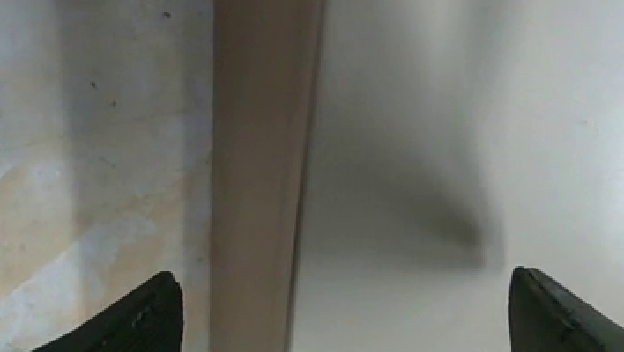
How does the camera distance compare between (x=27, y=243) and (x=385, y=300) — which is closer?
(x=385, y=300)

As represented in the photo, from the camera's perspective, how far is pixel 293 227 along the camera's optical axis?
14.1 centimetres

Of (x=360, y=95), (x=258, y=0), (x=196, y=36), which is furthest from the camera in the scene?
(x=196, y=36)

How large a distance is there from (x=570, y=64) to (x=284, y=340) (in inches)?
2.97

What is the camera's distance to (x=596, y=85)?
0.140m

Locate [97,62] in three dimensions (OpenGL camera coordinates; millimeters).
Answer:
(-49, 26, -178)

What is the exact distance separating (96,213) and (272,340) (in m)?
0.061

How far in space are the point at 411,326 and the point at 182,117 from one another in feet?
0.262

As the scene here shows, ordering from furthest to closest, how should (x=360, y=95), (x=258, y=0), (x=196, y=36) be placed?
(x=196, y=36), (x=258, y=0), (x=360, y=95)

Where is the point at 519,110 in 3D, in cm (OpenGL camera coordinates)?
(3.8, 1.2, -13.8)

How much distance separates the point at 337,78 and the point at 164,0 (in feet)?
0.226

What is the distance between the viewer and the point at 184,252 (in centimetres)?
20.8

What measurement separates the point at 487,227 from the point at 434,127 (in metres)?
0.025

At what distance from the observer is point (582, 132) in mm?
144

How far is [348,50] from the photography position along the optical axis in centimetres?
12.5

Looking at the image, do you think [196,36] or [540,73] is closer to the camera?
[540,73]

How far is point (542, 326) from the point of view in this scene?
12.0cm

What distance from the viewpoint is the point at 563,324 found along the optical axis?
110 millimetres

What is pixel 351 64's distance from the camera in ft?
0.415

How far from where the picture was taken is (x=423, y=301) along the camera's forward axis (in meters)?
0.150

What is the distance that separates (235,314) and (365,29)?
0.328ft

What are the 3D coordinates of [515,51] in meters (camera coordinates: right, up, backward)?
(0.036, 0.022, -0.133)

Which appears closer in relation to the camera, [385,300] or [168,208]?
[385,300]
